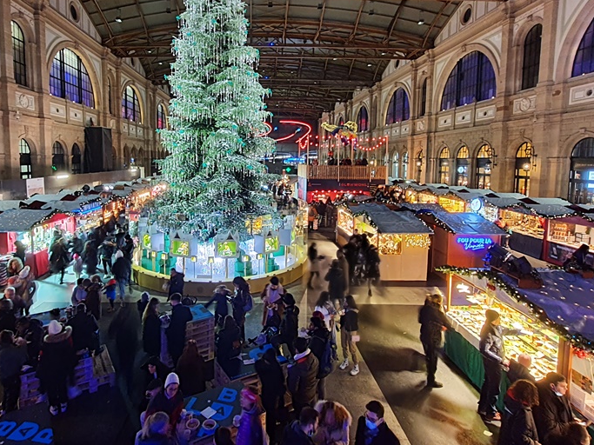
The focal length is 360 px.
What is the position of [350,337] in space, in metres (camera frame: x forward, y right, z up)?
(6.52, 0.86, -1.92)

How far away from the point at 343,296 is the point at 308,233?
9953mm

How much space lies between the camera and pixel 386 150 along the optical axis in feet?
120

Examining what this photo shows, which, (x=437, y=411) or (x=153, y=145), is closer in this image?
(x=437, y=411)

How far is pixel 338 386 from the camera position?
6.10 m

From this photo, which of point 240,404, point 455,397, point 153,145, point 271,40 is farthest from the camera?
point 153,145

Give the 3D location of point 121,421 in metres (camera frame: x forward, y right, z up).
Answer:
(4.89, -2.41, -2.67)

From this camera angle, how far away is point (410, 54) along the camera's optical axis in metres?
29.4

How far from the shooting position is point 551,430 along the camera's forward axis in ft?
12.8

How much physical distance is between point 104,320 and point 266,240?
4498 mm

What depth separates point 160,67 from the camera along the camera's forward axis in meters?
36.1

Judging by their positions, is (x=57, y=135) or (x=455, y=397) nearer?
(x=455, y=397)

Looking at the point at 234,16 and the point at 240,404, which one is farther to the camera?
the point at 234,16

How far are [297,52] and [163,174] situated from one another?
26.4 metres

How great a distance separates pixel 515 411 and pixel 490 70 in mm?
23601

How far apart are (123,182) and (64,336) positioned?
775 inches

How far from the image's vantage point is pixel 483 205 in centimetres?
1745

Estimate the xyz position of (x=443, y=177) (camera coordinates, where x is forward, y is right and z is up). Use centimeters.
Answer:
(2803, 1063, 353)

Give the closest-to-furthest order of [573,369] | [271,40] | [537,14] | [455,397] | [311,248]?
1. [573,369]
2. [455,397]
3. [311,248]
4. [537,14]
5. [271,40]

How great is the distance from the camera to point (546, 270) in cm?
636

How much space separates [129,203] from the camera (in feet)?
64.1

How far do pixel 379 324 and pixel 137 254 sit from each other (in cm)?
719

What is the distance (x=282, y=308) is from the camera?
6523 millimetres
